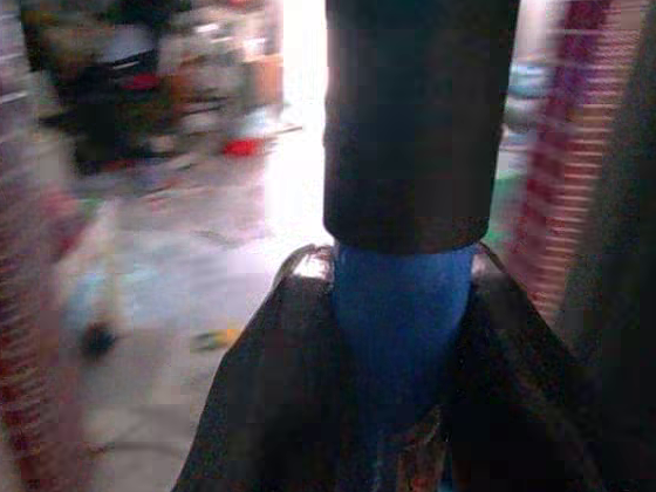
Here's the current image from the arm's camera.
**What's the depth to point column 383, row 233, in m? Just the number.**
0.061

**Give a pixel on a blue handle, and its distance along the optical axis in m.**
column 401, row 319, 0.065 m

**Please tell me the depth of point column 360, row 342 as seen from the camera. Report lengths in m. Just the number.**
0.069

